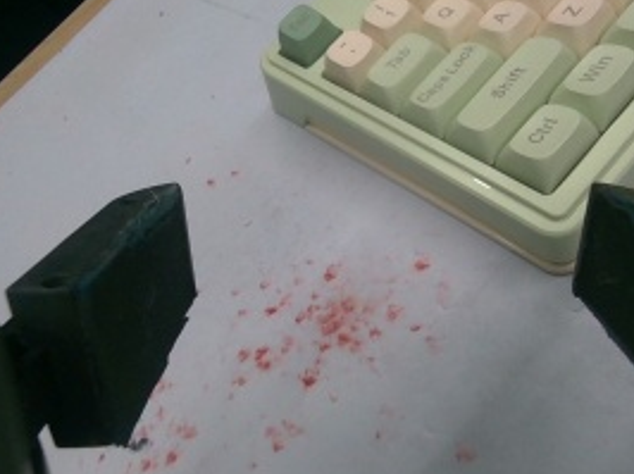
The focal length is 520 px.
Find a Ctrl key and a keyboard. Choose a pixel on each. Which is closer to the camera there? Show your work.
Ctrl key: at (306, 32), depth ≈ 18.6 cm
Keyboard: at (516, 82), depth ≈ 14.6 cm
Compare the depths: 14.6 < 18.6
Closer: keyboard
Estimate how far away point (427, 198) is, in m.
0.173
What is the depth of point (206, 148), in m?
0.240
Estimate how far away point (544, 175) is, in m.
0.134
